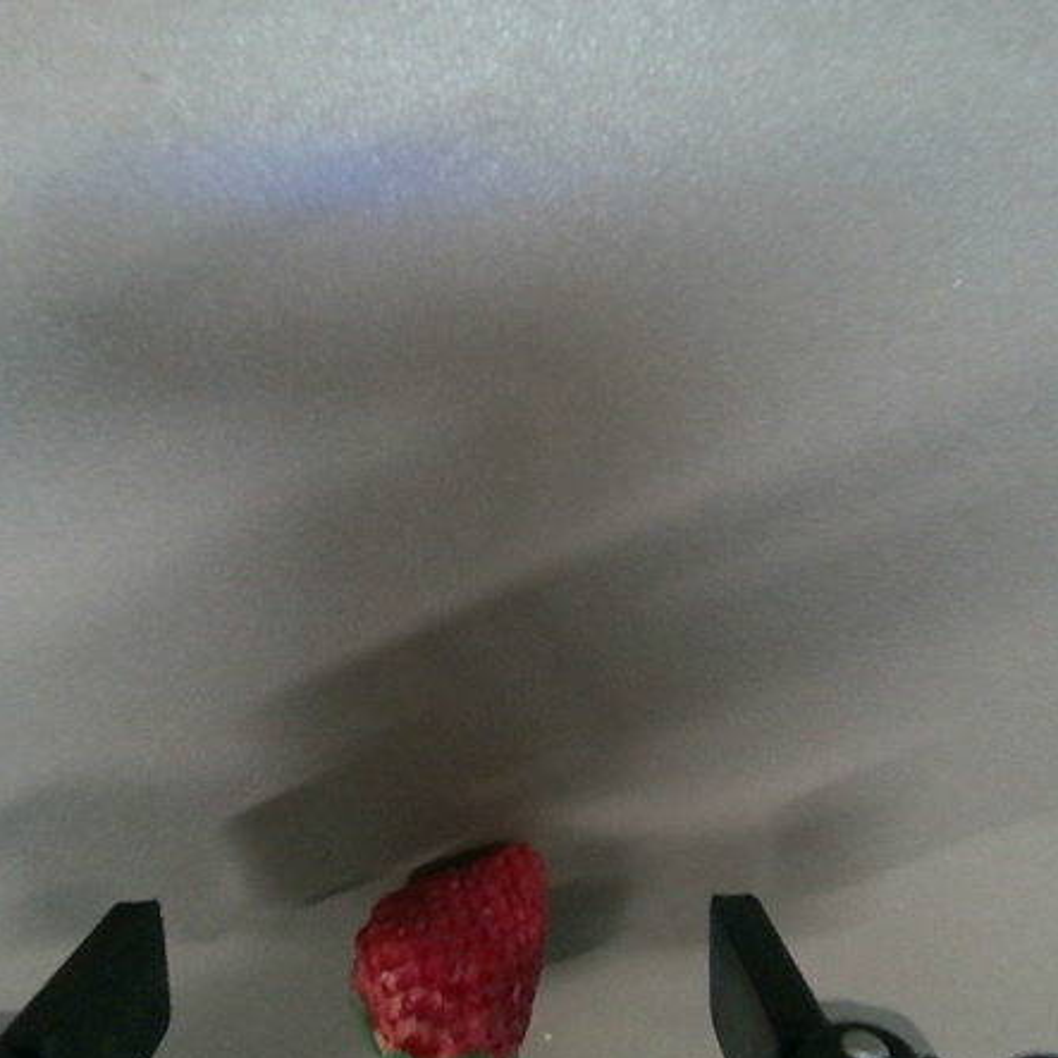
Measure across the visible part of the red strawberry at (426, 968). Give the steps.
Actual size ≈ 3.1 cm
Edges: (354, 968), (540, 968)
Size in the image = 540 - 354 = 186 px
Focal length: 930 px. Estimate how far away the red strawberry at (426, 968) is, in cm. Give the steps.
Distance = focal length * actual size / size in the image = 930 * 3.1 / 186 = 15.5 cm
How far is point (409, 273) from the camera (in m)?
0.123
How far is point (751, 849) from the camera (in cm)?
16.2
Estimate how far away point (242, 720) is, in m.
0.150
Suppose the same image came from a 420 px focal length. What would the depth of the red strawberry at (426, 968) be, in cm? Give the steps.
Distance = focal length * actual size / size in the image = 420 * 3.1 / 186 = 7.0 cm
